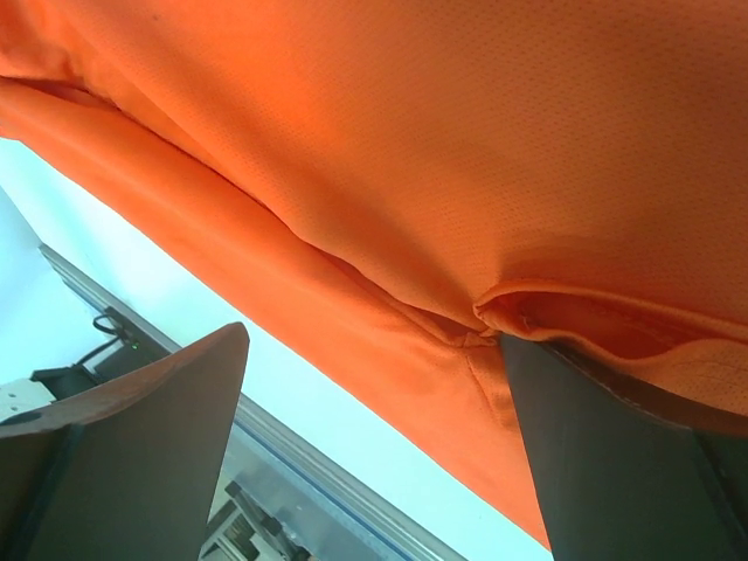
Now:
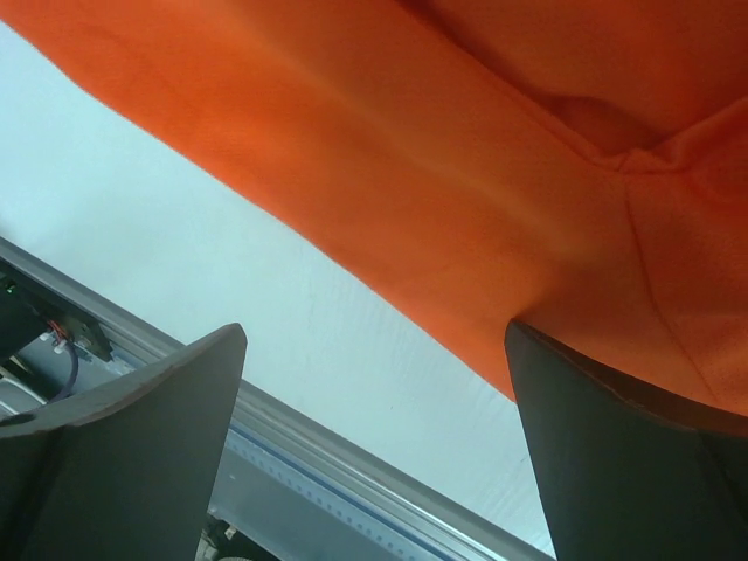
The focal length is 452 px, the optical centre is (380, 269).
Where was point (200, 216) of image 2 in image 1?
[243, 316]
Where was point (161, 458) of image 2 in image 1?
on the gripper
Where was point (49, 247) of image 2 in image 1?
[159, 320]
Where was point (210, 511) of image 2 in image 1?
[290, 537]
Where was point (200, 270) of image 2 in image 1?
[249, 349]
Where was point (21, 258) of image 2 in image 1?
[142, 325]
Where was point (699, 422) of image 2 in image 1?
on the gripper
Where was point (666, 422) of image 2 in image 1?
on the gripper
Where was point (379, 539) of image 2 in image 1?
out of view
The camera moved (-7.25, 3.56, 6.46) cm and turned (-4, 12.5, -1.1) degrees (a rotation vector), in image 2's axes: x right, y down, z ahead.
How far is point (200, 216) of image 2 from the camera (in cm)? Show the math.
In image 1: (243, 316)
Lens distortion: small
With the camera's turn undone = (243, 316) rotated by (4, -12.5, 1.1) degrees = (126, 283)
Shift in x = 126 − 200 = -74 px
Pixels from centre = 126 − 380 = -254 px
Depth = (focal length × move right − pixels from centre × move ahead) / shift = (452 × (-7.25) − (-254) × 6.46) / (-74) = (-3277 − (-1640.84)) / (-74) = -1636.16 / (-74) = 22.1 cm
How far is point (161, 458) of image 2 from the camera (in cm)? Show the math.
In image 1: it moves with the camera, so can't triangulate
Depth by eye ≈ 9.2 cm
